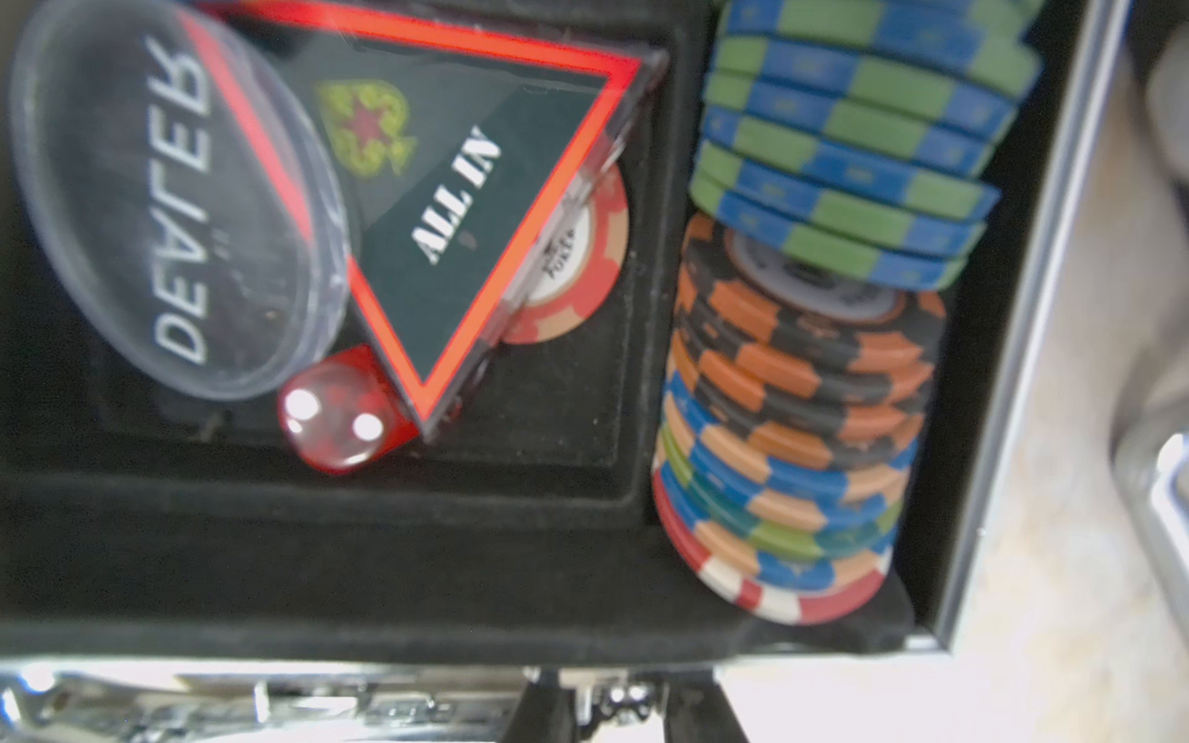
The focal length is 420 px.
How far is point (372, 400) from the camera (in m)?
0.078
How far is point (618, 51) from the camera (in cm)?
7.2
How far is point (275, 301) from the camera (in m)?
0.076
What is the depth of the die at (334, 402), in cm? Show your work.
Actual size ≈ 1.9 cm
Opposite edges: (314, 366), (367, 461)
Apparent size = sqrt((367 - 314)^2 + (461 - 366)^2) = 109 px
Depth = focal length * actual size / apparent size = 420 * 1.9 / 109 = 7.3 cm
